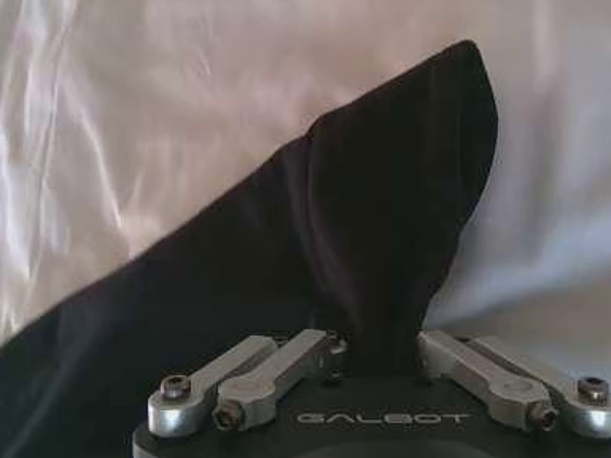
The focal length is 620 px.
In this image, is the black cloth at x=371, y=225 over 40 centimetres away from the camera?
no
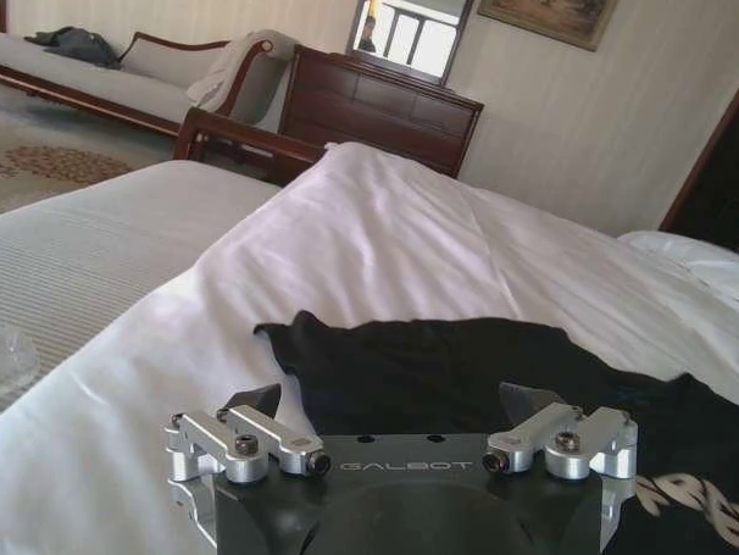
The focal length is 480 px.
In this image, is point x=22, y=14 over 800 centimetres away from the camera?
no
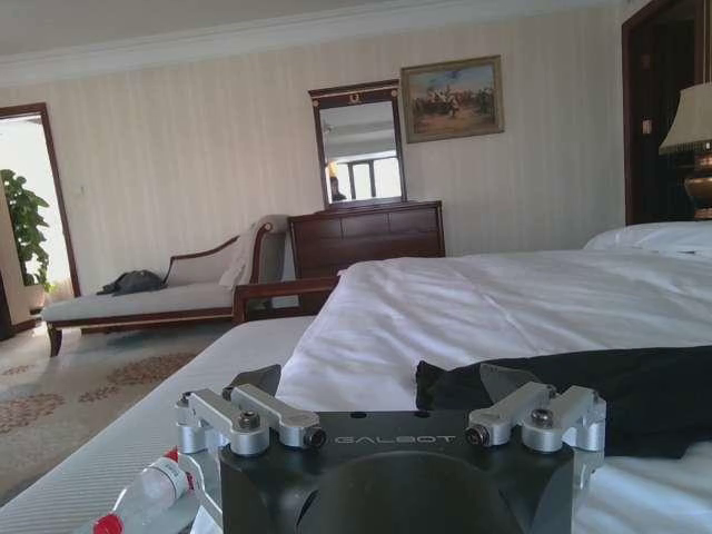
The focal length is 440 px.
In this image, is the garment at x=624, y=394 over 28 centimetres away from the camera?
yes
